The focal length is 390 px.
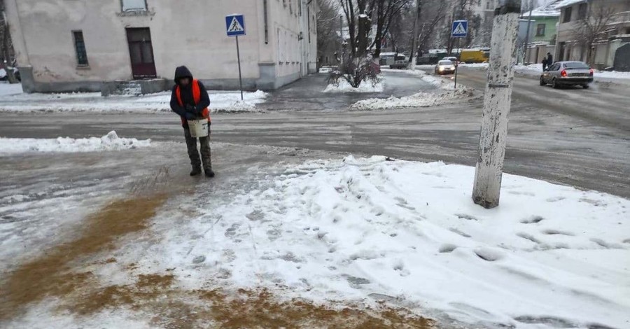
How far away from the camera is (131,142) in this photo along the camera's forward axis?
8.63 meters

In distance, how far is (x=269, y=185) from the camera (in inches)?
221

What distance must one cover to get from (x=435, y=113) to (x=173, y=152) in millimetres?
8752

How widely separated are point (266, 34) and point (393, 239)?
1994cm

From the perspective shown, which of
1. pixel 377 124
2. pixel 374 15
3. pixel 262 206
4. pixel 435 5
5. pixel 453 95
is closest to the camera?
pixel 262 206

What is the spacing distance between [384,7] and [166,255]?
3741 cm

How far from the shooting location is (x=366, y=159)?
6910mm

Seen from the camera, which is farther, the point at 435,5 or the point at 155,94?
the point at 435,5

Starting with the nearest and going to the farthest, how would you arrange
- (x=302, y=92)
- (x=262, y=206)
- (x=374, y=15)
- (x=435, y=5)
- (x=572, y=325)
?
1. (x=572, y=325)
2. (x=262, y=206)
3. (x=302, y=92)
4. (x=374, y=15)
5. (x=435, y=5)

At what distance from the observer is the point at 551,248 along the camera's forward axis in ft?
11.1

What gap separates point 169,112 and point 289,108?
15.3ft

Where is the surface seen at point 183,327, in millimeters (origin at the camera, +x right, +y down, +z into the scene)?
(-903, 1124, 2652)

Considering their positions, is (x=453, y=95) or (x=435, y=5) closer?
(x=453, y=95)

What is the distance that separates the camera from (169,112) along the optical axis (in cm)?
1487

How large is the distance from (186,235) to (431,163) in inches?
156

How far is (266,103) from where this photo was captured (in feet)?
56.6

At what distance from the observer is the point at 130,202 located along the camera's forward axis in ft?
17.1

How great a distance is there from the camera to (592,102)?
15094 millimetres

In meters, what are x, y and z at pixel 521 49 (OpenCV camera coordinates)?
(32.21, -17.93, 60.03)

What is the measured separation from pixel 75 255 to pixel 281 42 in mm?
23092

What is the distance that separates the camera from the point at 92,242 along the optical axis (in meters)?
4.01

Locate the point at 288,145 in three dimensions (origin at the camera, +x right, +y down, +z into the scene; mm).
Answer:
(-605, -432, 8648)

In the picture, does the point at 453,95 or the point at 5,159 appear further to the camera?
the point at 453,95
